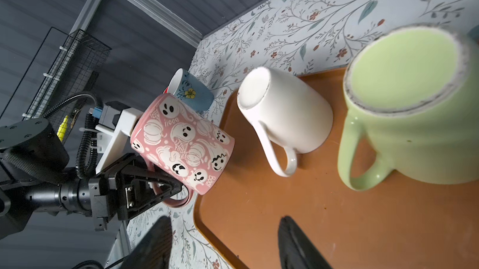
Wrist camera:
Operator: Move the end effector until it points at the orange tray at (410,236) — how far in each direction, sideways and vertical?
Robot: 145 millimetres to the right and 64 millimetres down should do it.
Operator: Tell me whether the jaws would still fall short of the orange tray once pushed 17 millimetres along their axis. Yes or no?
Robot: yes
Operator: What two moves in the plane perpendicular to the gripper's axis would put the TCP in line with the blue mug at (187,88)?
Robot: In the gripper frame, pointing the fingers straight at the blue mug at (187,88) calls for a shift of 98 millimetres to the left and 71 millimetres down.
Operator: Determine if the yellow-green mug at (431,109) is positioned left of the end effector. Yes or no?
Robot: no
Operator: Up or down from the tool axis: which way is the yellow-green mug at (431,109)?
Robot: In the end effector's frame, pointing straight at the yellow-green mug at (431,109) requires the gripper to move up.
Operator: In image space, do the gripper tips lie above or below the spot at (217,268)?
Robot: The gripper tips appear above the spot at (217,268) in the photo.
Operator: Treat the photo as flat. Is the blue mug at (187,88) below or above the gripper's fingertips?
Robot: In the photo, the blue mug at (187,88) is above the gripper's fingertips.
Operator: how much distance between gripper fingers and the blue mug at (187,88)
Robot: 401 millimetres away.
